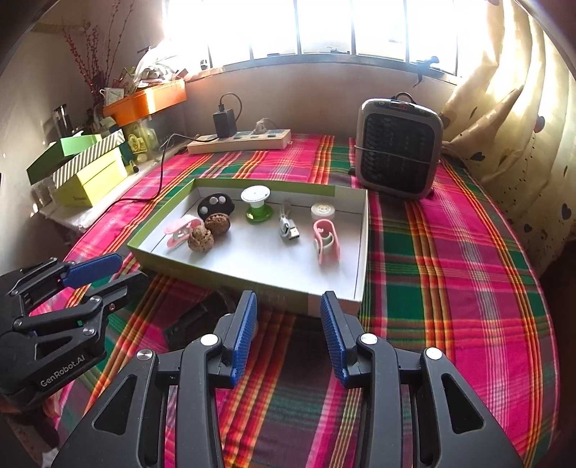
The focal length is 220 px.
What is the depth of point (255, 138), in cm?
44.7
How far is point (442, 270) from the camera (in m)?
0.189
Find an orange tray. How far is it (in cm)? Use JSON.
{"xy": [140, 104], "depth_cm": 40.9}
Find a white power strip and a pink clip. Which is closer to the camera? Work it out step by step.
White power strip: pixel (274, 138), depth ≈ 43.2 cm
Pink clip: pixel (324, 231), depth ≈ 22.7 cm
Compare the depths: 22.7 < 43.2
Closer: pink clip
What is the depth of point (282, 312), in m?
0.178
